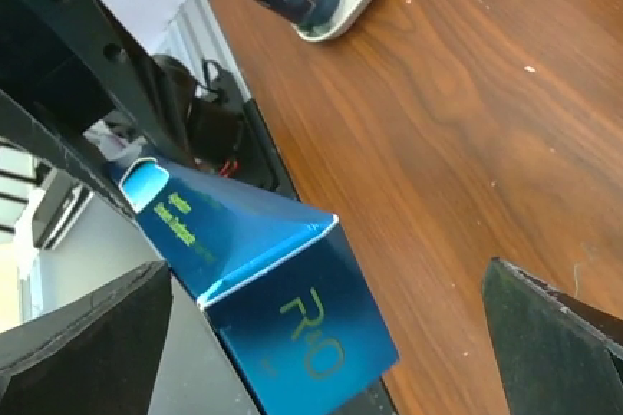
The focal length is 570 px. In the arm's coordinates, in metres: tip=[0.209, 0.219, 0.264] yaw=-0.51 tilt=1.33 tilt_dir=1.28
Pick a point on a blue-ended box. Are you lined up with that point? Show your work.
Blue-ended box: at (266, 263)
Spot straight below the gripper: (327, 269)
Offset right in the picture ≈ 0.005 m, after correcting for the viewing angle (in raw pixels, the point is left of the landing spot)
Offset up in the picture ≈ -0.004 m
Picture right, in the arm's axes = (cos(yaw), sin(yaw)) = (cos(-0.51), sin(-0.51)) = (0.873, -0.488)
Picture up, in the arm's axes = (-sin(yaw), cos(yaw)) = (0.488, 0.873)
Move = offset right · picture right + offset up · picture up = 0.005 · (0.873, -0.488) + (-0.004) · (0.488, 0.873) = (0.002, -0.006) m
Goal = tip + move = (0.209, 0.219) + (0.002, -0.006) = (0.211, 0.213) m
Distance to move = √(0.002² + (-0.006)²) = 0.006 m
Lined up (within 0.02 m)? 0.006 < 0.02, so yes
